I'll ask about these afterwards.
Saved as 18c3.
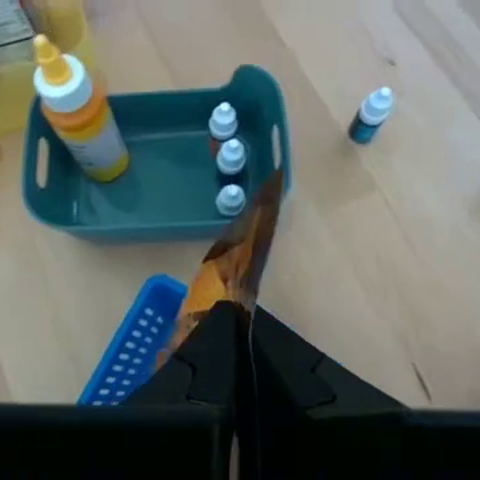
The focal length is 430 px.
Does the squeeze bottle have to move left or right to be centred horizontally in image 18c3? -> right
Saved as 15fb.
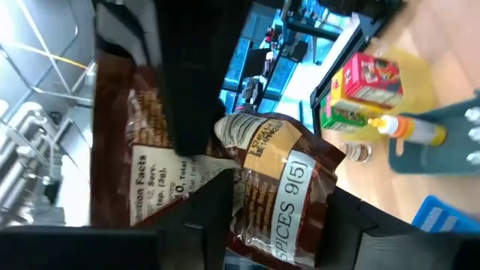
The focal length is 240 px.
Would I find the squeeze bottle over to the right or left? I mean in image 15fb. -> right
